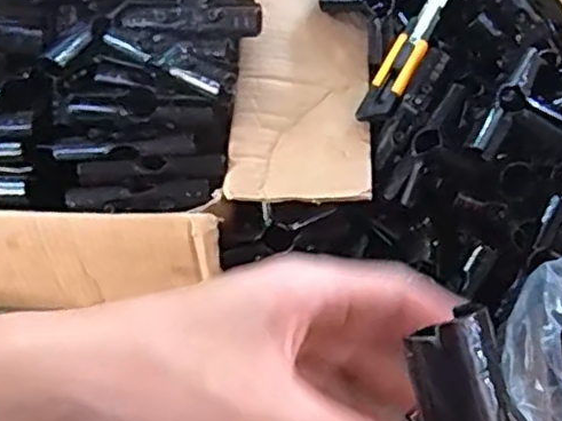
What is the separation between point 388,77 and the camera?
2.359 ft

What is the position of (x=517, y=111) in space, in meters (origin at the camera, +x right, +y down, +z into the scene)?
(0.221, -0.092, 0.655)

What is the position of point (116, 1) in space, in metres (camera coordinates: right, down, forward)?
(-0.161, -0.207, 0.751)

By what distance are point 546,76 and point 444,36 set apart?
0.113 m

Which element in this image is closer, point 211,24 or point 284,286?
point 284,286

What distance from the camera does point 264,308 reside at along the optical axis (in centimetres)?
25.2

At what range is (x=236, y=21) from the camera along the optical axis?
70.3 centimetres

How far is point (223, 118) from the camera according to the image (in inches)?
27.18

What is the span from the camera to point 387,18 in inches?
29.27

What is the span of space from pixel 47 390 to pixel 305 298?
0.091 meters

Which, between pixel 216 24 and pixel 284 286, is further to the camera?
pixel 216 24

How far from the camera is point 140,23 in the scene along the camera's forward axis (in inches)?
28.26

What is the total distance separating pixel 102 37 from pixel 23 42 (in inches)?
2.96

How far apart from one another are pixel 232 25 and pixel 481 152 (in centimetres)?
26.5

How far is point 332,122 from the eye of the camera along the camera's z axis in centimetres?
70.9

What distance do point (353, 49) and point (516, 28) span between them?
17.0 cm

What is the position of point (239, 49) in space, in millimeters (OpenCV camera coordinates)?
(-38, -158, 727)

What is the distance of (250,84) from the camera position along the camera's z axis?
2.372 feet

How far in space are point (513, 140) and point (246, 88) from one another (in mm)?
263

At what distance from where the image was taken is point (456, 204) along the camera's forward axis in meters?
0.701
